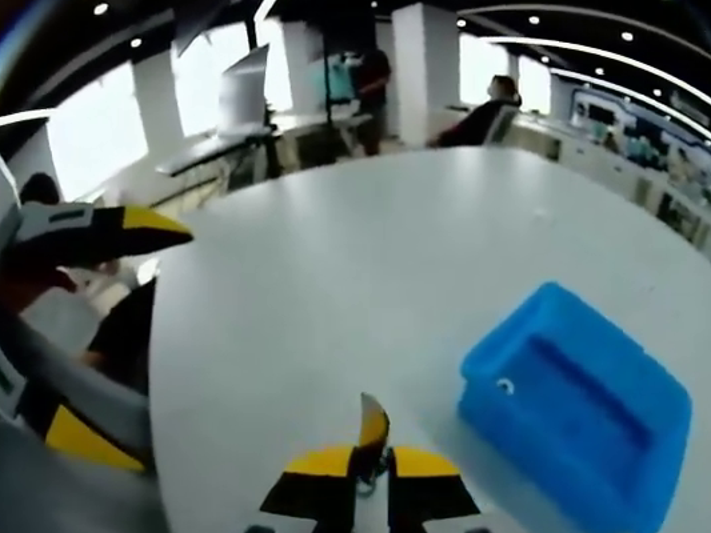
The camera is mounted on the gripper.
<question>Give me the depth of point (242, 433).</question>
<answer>Looks like 16.0 cm.</answer>
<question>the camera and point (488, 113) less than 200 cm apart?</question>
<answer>yes</answer>
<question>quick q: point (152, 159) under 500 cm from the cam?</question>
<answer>yes</answer>
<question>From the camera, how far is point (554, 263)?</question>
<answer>I'd estimate 29.5 cm.</answer>
